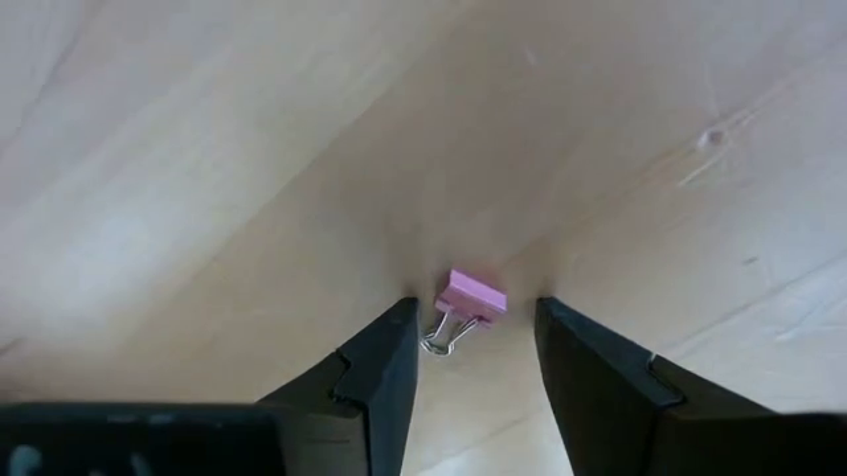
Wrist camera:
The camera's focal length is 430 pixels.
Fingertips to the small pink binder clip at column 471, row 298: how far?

Distance is 0.8 cm.

